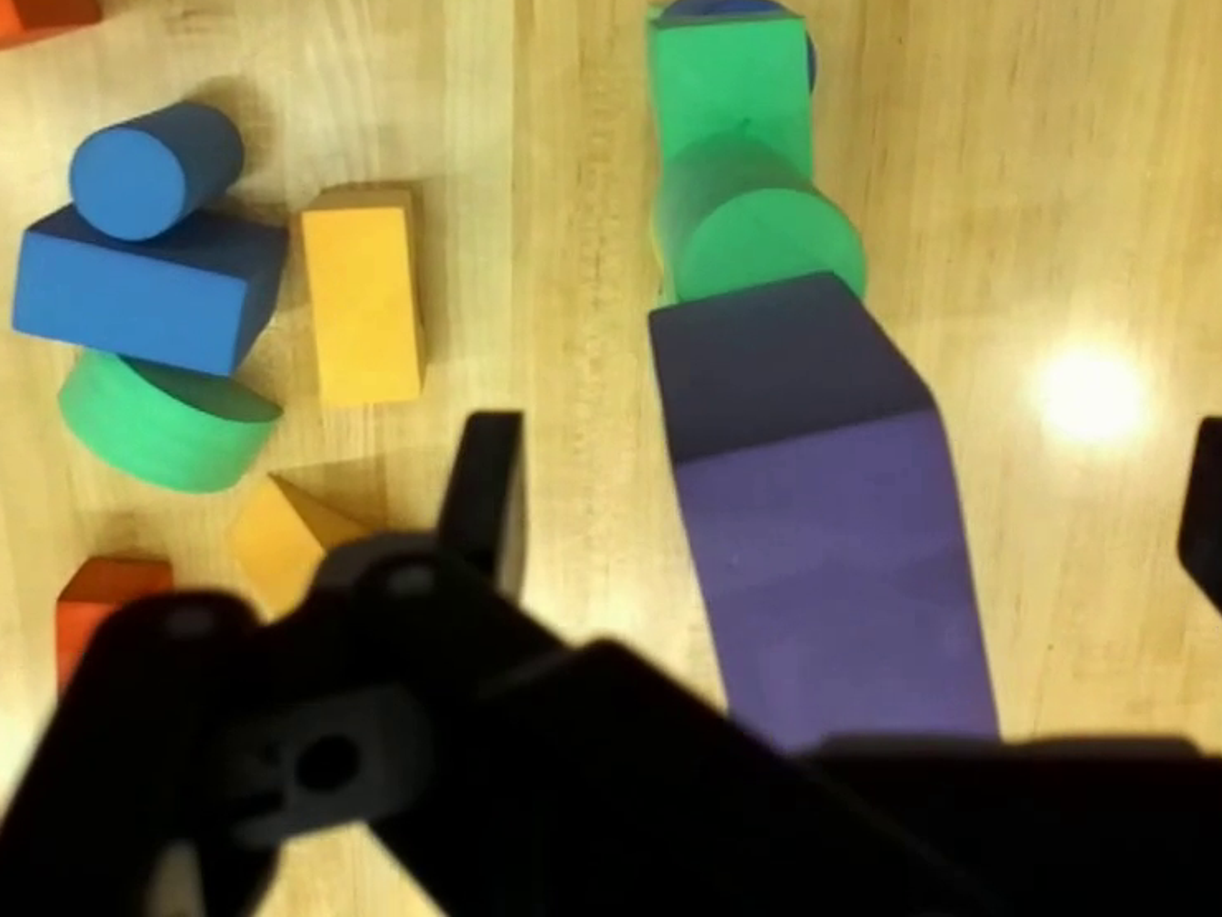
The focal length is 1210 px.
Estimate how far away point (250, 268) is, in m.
0.427
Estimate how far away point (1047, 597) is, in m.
0.562
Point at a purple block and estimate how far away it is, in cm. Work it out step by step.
Position in the image: (816, 493)
Opposite edges: (692, 548), (957, 495)
Span in pixels = sqrt((957 - 692)^2 + (548 - 495)^2) = 270 px
True span: about 3.5 cm
Depth = focal length * true span / span in pixels = 1210 * 3.5 / 270 = 15.7 cm
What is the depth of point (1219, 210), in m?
0.516
